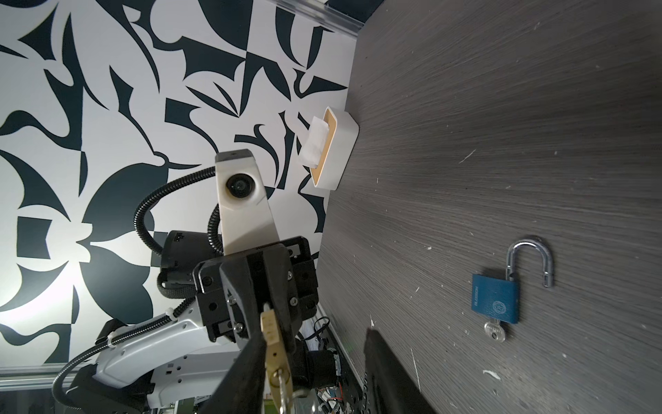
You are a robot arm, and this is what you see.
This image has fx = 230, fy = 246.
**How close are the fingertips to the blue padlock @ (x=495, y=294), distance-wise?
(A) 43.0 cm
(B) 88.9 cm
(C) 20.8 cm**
C

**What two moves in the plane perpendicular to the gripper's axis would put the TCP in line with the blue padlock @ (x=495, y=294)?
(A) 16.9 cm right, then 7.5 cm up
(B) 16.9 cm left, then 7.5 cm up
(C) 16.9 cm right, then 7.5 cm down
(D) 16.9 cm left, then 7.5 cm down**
C

